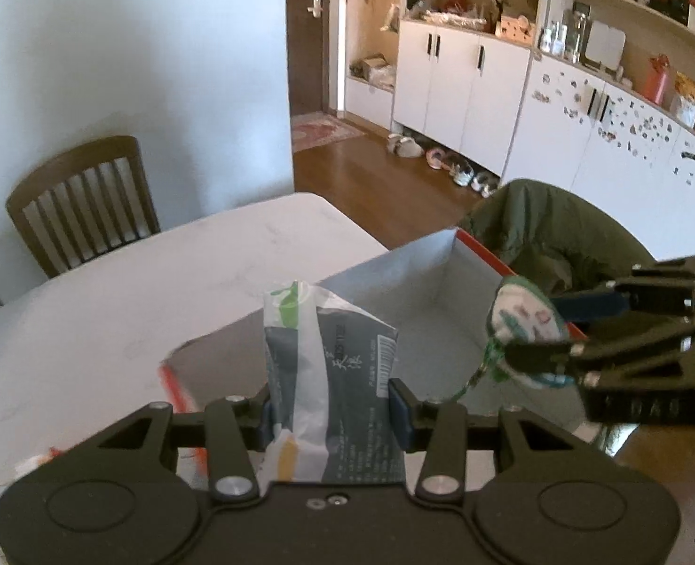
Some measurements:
For this image, determine the depth of the point at (229, 188). Report lengths in mm. Digits only.
Answer: 1054
Quick one: depth of the point at (414, 162) in mm? Digits only.
Answer: 2181
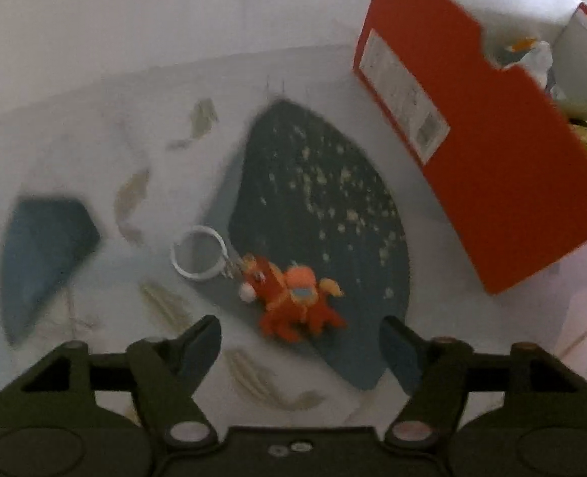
For this image, determine the depth of the point at (356, 90). Report lengths in mm. Digits only.
Answer: 250
Quick one: depth of the point at (134, 17) in mm? Digits only.
Answer: 259
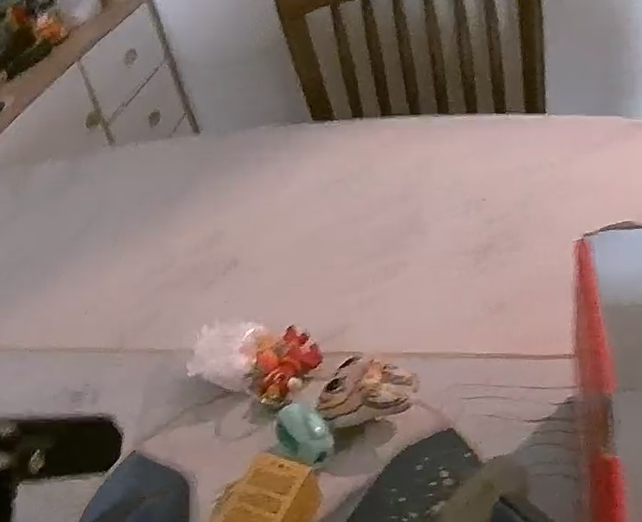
For this image, determine the depth of the point at (166, 70). Report lengths in mm. Digits only.
Answer: 1340
Quick one: depth of the point at (526, 388) in mm? Digits only.
Answer: 369
